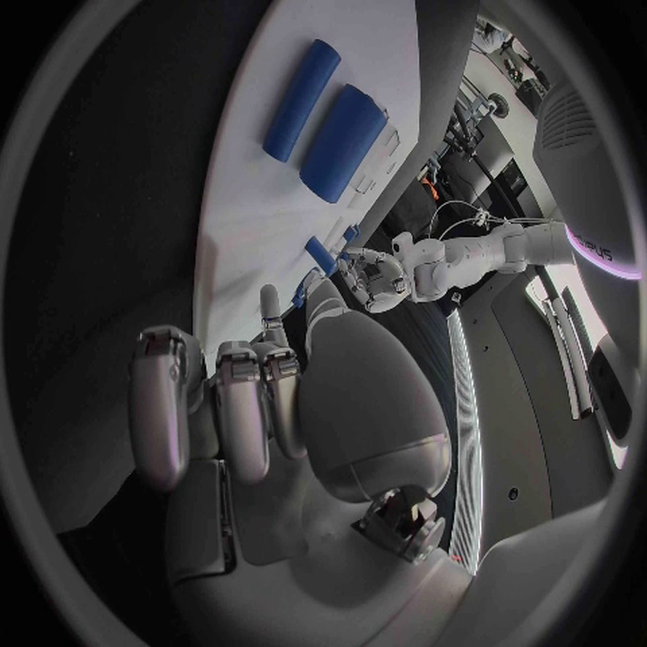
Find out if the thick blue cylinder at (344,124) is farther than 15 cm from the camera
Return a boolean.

false

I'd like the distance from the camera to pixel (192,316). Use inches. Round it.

5 in

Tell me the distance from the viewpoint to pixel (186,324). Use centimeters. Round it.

12 cm

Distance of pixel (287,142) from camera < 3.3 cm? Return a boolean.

false

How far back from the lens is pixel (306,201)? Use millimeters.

149 mm

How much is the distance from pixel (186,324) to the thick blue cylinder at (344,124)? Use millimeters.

158 mm

